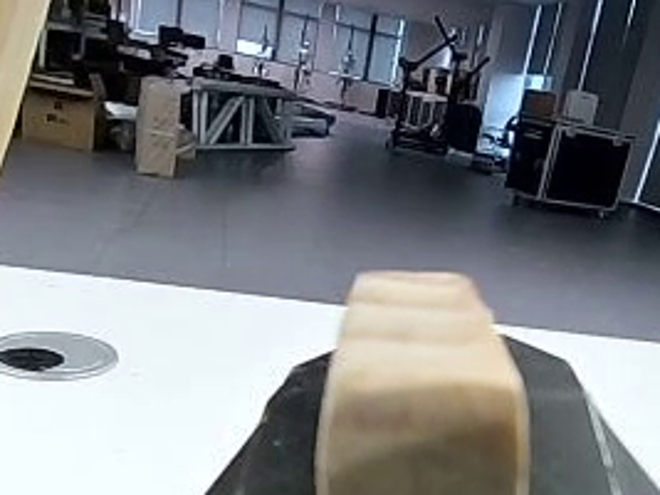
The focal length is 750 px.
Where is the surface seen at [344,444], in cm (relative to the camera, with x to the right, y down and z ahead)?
(0.1, 1.5, 5.7)

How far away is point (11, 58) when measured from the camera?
4.30 inches

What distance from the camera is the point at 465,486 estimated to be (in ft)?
0.18

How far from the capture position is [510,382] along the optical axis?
5.9cm

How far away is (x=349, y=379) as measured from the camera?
0.198ft

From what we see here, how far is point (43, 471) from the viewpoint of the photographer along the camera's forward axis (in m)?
0.25

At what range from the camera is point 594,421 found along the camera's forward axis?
0.07 meters

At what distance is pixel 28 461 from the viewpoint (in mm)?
259

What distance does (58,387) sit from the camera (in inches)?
12.20

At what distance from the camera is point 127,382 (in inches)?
12.67
